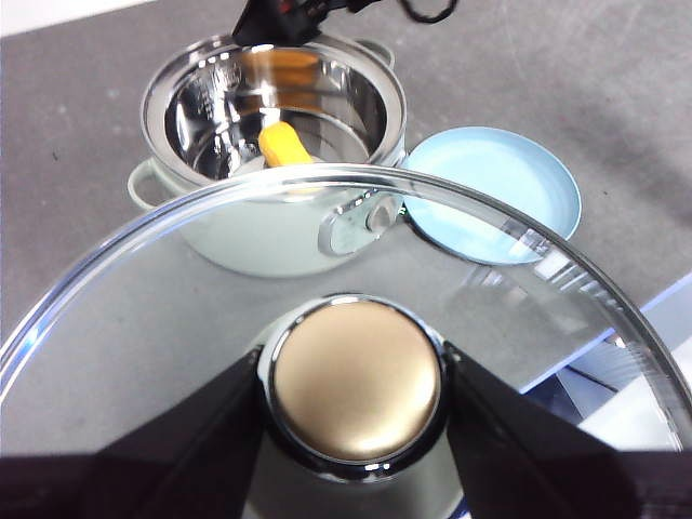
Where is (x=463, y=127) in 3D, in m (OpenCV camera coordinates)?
(0.142, -0.173, 0.640)

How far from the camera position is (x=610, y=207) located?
0.573 metres

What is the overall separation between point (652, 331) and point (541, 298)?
1.203ft

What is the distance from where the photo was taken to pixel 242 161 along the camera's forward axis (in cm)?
53.9

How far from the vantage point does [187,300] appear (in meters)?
0.483

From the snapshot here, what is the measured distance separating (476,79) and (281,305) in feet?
1.453

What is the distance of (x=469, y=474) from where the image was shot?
10.3 centimetres

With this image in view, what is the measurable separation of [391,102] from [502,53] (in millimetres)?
368

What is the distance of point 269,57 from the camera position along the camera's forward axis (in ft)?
1.679

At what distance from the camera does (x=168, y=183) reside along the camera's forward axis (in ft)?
1.357

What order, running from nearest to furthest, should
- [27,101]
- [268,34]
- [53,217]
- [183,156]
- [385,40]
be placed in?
[183,156] → [268,34] → [53,217] → [27,101] → [385,40]

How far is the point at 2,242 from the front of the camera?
1.677ft

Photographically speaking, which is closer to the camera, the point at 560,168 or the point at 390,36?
the point at 560,168

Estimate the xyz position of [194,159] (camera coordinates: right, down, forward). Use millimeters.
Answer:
(-160, -101, 491)

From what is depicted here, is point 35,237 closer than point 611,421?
No

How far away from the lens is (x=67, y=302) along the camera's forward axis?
0.505ft

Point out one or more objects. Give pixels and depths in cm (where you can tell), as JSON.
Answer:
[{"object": "glass lid", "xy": [162, 303]}, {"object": "yellow corn", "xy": [283, 144], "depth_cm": 48.3}, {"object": "plate", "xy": [487, 184]}, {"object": "steamer", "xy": [270, 243], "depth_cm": 42.5}]
